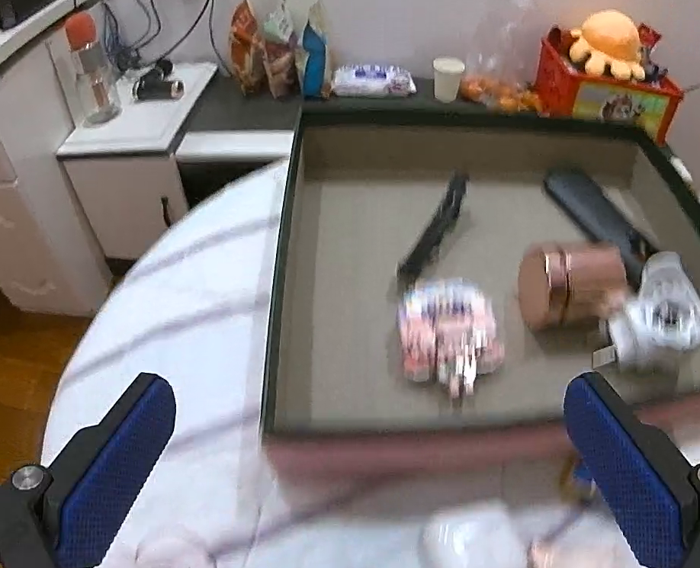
Find which of the point at x=270, y=479 and the point at x=454, y=96 lies farther from the camera.
=> point at x=454, y=96
Looking at this photo, what's the depth of the point at x=115, y=36 (millimetres)?
=> 1016
Depth ordering question: the point at x=29, y=542 in front of the point at x=215, y=299 relative to the camera? (Y/N)
=> Y
